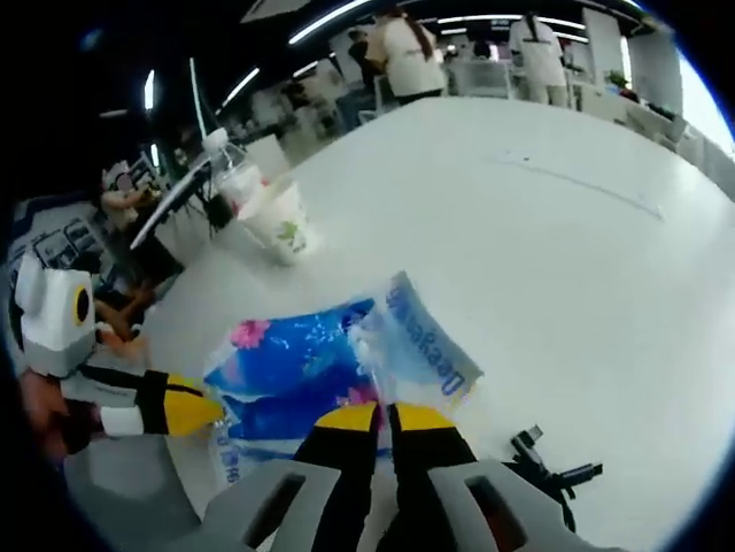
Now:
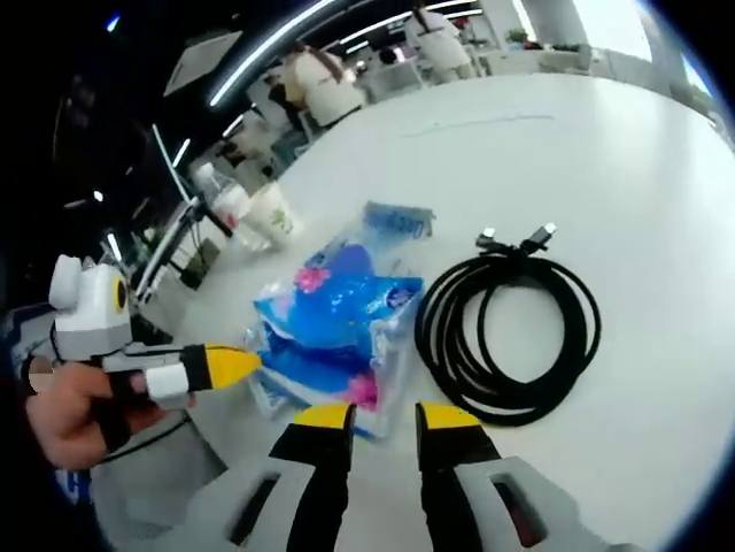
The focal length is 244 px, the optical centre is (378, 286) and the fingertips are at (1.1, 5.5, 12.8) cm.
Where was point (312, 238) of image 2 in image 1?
[317, 279]
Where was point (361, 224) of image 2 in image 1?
[383, 305]
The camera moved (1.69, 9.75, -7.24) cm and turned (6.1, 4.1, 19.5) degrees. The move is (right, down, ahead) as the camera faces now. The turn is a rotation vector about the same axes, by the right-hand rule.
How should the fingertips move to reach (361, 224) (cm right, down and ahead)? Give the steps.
Match in image 1: (383, 305)
Lens distortion: small
Corrected for the turn = (383, 305) rotated by (-6.1, -4.1, -19.5) degrees = (376, 331)
Parallax in y = 331 - 224 = 107 px
Pixels from centre = 331 - 286 = 45 px
Depth = (focal length · move down - pixels from centre · move ahead) / parallax = (244 · 9.75 - 45 · (-7.24)) / 107 = (2379 - (-325.8)) / 107 = 2704.8 / 107 = 25.3 cm
Right of the camera ≈ -1.8 cm
Down from the camera ≈ -6.6 cm
Offset = (right, down, depth) - fingertips = (-1.8, -6.6, 25.3) - (1.1, 5.5, 12.8) = (-2.9, -12.1, 12.5) cm
Is that point where the fingertips would close? no
